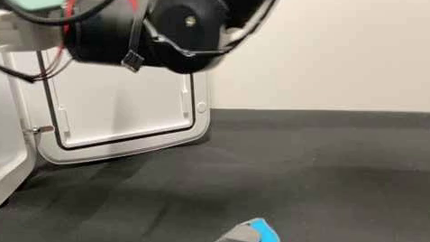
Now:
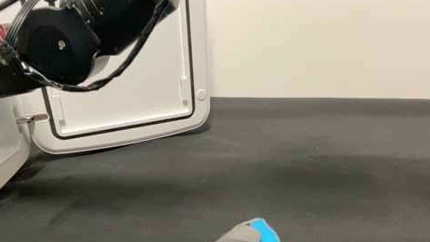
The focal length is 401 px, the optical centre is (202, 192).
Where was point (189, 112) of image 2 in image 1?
[190, 124]
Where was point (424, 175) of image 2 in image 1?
[416, 186]
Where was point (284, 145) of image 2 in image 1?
[282, 157]
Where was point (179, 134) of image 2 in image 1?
[180, 145]
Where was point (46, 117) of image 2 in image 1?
[52, 129]
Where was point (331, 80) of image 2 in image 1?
[328, 93]
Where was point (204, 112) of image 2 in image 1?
[204, 124]
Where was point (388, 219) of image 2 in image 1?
[381, 229]
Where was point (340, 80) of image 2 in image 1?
[336, 93]
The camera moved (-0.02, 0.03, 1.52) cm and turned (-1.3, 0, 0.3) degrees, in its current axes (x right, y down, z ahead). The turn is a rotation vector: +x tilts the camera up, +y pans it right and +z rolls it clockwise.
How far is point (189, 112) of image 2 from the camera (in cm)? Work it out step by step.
Same point in image 1: (190, 124)
Lens distortion: small
With the camera's turn undone = (190, 124) rotated by (1.3, 0, -0.3) degrees = (190, 115)
Parallax in y = 115 - 112 = 3 px, too small to triangulate
Depth by eye ≈ 61.3 cm
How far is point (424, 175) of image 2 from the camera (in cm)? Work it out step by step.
Same point in image 1: (416, 186)
Lens distortion: small
With the camera's turn undone = (416, 186) rotated by (1.3, 0, -0.3) degrees = (416, 176)
Parallax in x = 416 - 424 = -8 px, too small to triangulate
Depth by eye ≈ 46.6 cm
